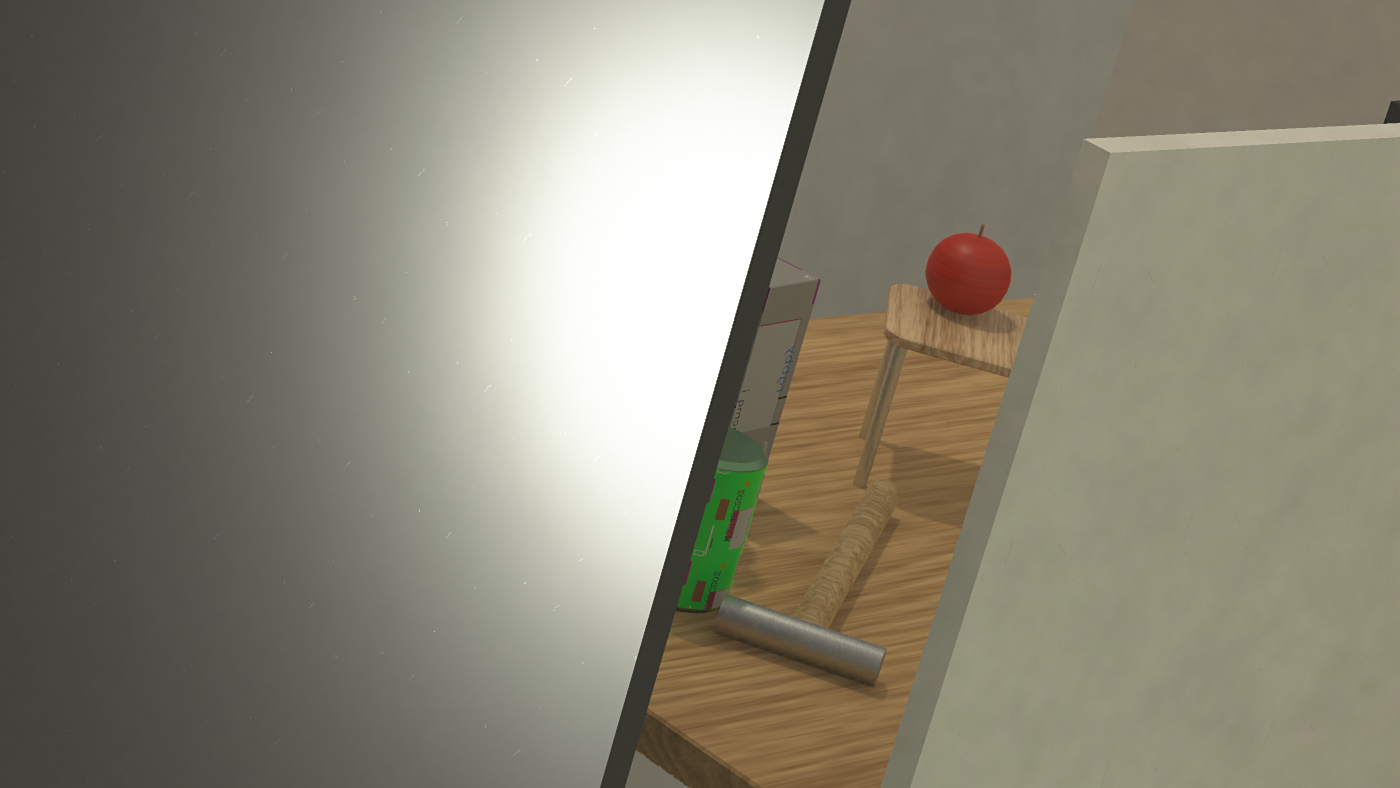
estimated depth of the spot at [1385, 57]	5.69 m
measured depth of the hammer at pixel [821, 602]	2.61 m
the spot at [268, 95] camera range	2.22 m
the spot at [814, 337] depth estimate	3.18 m
